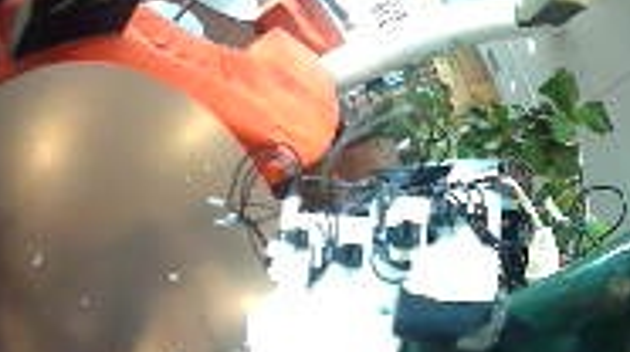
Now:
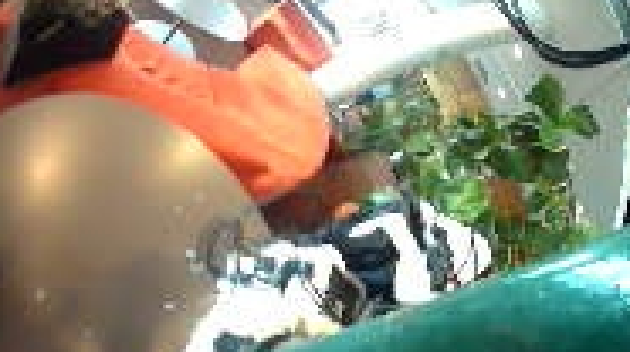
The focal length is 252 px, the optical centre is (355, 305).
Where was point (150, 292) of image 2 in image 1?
[153, 263]
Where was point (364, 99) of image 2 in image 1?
[374, 85]
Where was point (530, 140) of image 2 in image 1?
[542, 133]
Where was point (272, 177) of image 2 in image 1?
[280, 154]
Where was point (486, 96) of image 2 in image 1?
[497, 88]
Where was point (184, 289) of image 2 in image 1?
[187, 260]
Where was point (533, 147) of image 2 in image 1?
[545, 139]
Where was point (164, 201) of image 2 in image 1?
[171, 170]
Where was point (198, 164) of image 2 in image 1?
[206, 136]
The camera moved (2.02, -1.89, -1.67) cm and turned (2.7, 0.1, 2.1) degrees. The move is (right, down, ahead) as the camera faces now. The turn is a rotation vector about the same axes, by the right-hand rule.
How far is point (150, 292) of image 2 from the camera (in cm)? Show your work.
In image 1: (153, 263)
Lens distortion: too large to triangulate
Estimated depth ~ 36.8 cm
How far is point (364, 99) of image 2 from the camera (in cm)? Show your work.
In image 1: (374, 85)
Lens distortion: too large to triangulate
Estimated depth ~ 328.9 cm
